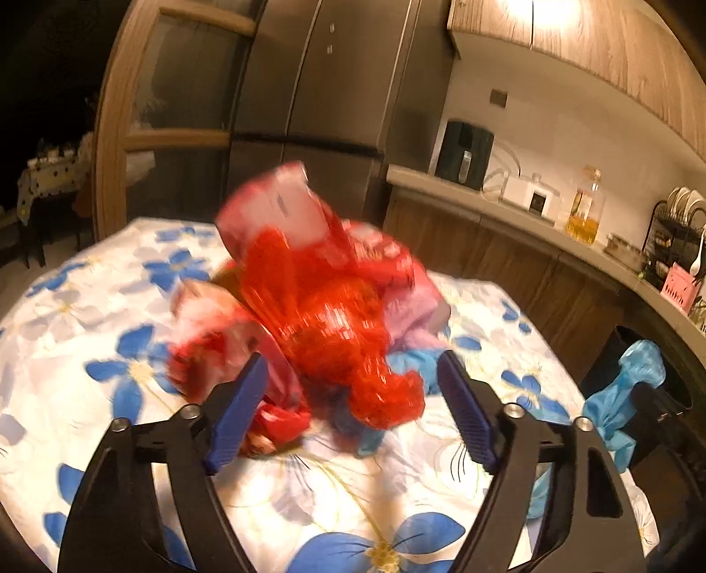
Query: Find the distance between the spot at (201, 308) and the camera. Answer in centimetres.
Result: Approx. 13 centimetres
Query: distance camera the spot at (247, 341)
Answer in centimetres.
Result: Approx. 13 centimetres
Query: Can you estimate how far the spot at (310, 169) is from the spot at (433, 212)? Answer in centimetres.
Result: Approx. 43 centimetres
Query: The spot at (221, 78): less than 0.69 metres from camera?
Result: No
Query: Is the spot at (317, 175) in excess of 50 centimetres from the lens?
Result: Yes
